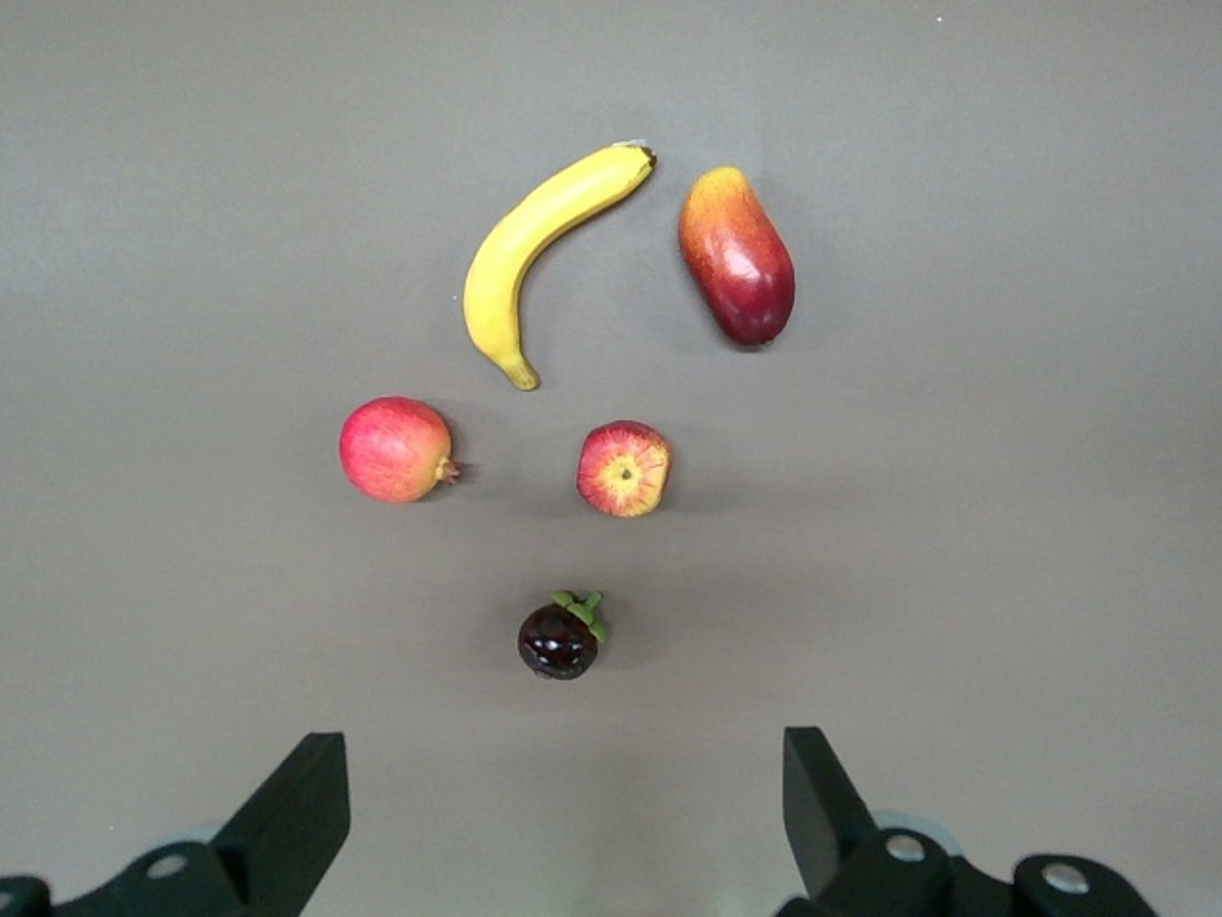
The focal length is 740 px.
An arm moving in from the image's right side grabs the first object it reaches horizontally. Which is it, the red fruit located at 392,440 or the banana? the banana
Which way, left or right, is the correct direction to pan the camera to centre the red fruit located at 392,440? left
